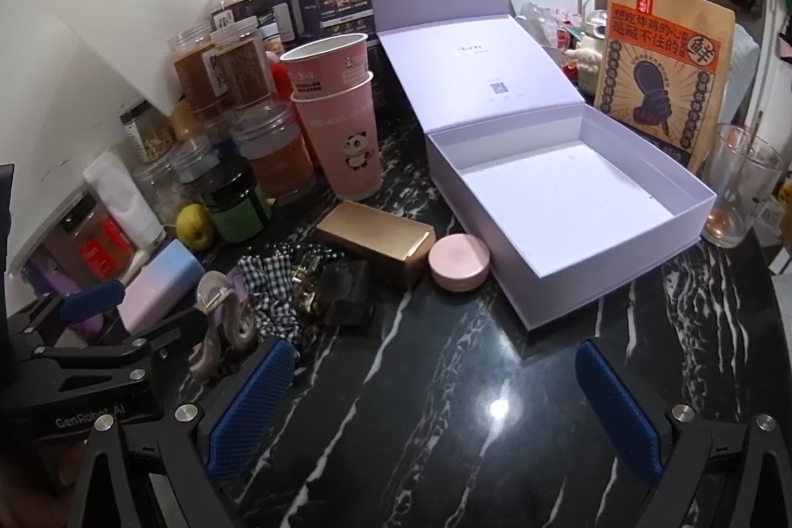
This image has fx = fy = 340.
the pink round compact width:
4.9 centimeters
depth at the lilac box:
33.3 centimeters
